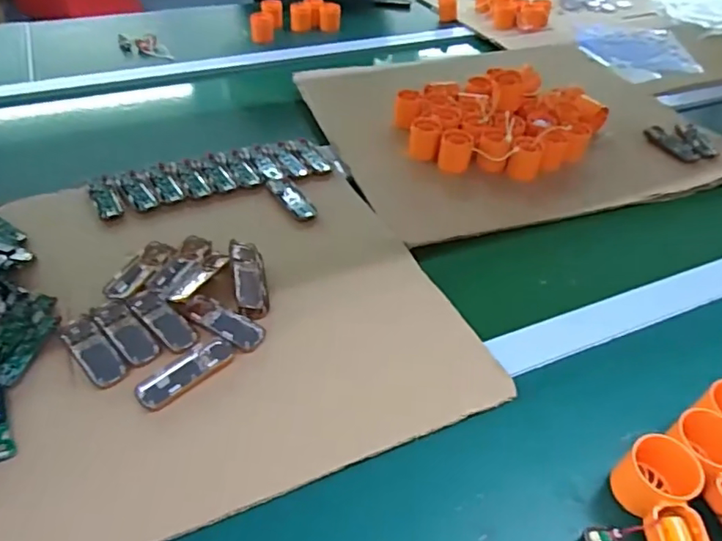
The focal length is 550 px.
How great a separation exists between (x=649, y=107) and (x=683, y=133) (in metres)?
0.087

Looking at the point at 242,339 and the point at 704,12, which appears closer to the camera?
the point at 242,339

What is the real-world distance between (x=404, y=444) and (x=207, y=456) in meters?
0.151

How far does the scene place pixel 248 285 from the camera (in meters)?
0.503

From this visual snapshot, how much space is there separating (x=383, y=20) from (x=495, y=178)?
2.250ft

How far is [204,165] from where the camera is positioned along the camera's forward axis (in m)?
0.663

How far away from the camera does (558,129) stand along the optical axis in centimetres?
71.0

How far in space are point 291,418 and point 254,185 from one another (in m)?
0.304

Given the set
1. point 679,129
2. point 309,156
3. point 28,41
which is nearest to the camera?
point 309,156

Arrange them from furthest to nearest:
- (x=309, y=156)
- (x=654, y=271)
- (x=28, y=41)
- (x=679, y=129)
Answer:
(x=28, y=41)
(x=679, y=129)
(x=309, y=156)
(x=654, y=271)

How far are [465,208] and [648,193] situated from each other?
0.780ft

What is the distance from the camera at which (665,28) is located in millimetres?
1110

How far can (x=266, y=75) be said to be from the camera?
1211 millimetres

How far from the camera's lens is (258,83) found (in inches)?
48.48

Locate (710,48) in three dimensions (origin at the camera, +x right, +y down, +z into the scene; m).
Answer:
(0.656, -0.417, 1.059)

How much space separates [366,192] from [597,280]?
0.275 metres

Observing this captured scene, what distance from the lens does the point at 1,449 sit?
0.380 meters

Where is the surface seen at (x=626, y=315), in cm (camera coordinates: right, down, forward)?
(25.7, 4.4, 54.4)

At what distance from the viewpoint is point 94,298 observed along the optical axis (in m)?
0.498

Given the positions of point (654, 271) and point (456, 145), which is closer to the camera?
point (654, 271)

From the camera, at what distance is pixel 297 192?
63.3 centimetres

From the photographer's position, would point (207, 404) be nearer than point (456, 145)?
Yes

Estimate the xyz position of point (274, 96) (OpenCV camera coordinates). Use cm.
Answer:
(-19.6, -39.5, 123.9)
